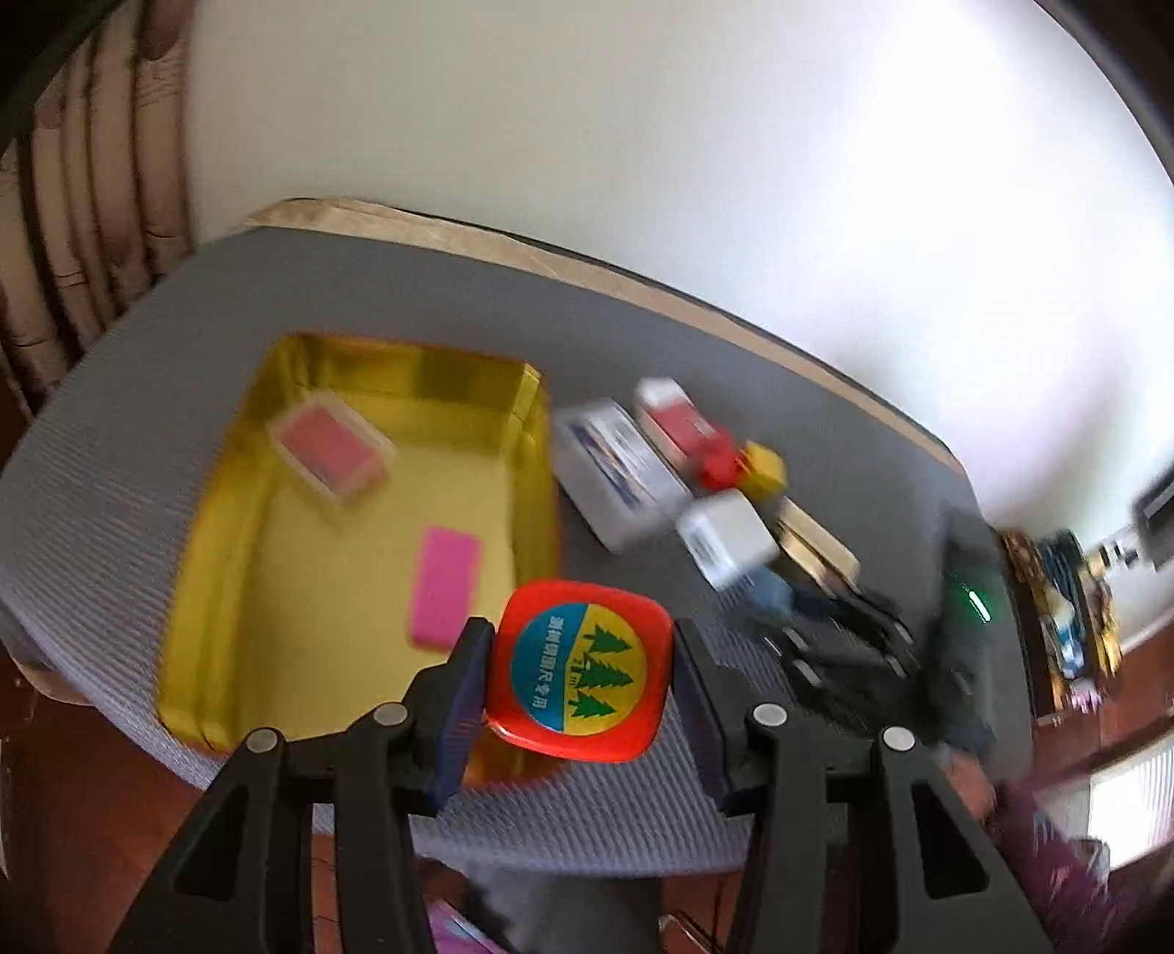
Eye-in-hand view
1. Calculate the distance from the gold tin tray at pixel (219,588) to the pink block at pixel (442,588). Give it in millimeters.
125 mm
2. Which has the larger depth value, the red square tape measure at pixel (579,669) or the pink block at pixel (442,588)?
the pink block
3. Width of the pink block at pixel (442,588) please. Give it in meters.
0.029 m
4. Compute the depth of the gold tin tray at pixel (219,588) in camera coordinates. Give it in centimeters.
17.6 cm
